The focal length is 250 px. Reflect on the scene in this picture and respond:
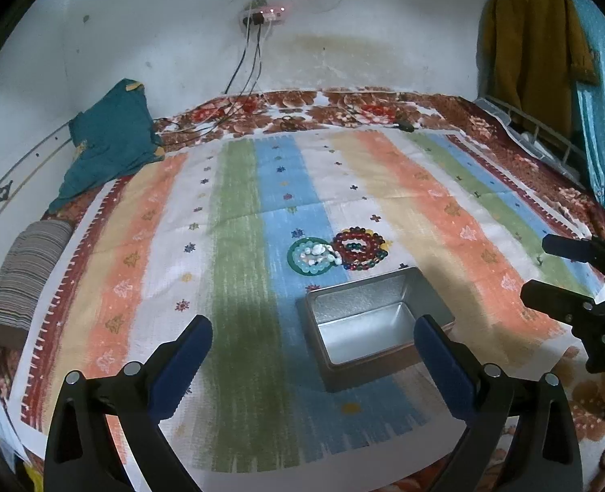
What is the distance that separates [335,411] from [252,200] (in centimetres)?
40.6

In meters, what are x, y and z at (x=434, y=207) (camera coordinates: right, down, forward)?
(0.273, -0.080, 0.459)

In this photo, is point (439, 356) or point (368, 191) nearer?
point (439, 356)

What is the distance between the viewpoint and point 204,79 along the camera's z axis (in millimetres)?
806

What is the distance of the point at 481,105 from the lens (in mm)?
911

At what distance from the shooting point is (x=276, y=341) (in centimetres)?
27.8

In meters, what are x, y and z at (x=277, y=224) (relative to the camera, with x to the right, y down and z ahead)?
(-0.043, -0.038, 0.434)

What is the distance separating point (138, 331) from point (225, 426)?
0.603 feet

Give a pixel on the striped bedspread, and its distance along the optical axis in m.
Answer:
(236, 264), 0.369 m

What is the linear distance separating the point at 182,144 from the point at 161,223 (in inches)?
17.57

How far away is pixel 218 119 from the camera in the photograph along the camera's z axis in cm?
83.1

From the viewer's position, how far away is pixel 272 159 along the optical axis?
0.614 meters

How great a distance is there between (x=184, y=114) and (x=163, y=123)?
0.311ft

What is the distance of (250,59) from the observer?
2.588 ft

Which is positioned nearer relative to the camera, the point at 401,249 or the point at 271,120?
the point at 401,249

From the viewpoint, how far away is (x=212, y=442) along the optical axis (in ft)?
0.597

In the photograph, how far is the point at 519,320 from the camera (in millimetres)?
262

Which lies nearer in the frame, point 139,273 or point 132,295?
point 132,295
